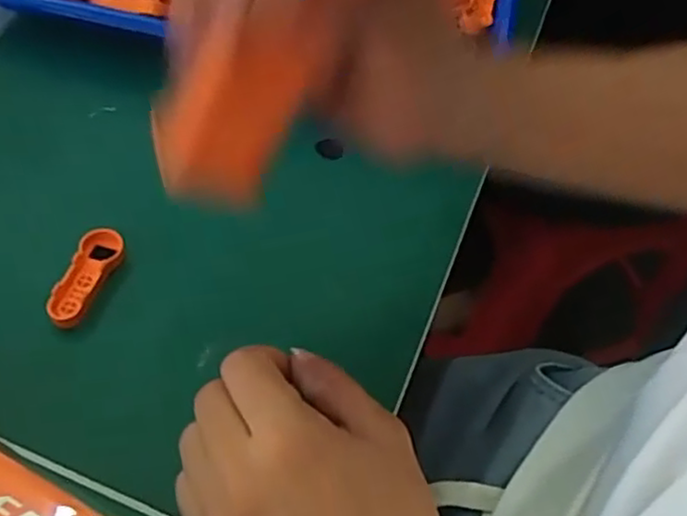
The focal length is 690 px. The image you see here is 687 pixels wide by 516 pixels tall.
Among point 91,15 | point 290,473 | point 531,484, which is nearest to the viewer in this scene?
point 290,473

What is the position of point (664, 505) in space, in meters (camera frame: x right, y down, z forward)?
(0.107, 0.082, 0.230)

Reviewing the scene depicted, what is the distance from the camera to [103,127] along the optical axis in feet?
1.257

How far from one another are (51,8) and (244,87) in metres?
0.239

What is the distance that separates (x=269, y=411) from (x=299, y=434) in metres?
0.013

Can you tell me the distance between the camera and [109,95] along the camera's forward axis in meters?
0.392

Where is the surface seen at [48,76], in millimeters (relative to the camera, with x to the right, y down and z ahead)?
(-171, -105, 401)

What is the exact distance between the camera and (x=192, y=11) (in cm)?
20.0

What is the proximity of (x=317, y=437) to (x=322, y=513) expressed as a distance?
0.024 m

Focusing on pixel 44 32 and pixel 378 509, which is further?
pixel 44 32

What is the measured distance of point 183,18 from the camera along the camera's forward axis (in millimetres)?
205

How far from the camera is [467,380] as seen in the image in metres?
0.441

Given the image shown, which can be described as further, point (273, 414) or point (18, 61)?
point (18, 61)

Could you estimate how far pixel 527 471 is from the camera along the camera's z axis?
0.349 metres

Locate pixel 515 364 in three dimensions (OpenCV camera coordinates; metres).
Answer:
(0.109, 0.067, 0.437)

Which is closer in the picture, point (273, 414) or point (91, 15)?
point (273, 414)

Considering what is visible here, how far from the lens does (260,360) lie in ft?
0.820

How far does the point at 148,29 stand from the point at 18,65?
0.267 feet

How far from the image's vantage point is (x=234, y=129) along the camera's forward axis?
22.5 cm

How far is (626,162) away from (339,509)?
0.580ft

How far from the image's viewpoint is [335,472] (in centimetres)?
23.0

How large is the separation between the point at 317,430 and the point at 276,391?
20 mm

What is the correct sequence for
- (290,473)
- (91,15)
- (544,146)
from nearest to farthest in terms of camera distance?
(290,473)
(544,146)
(91,15)
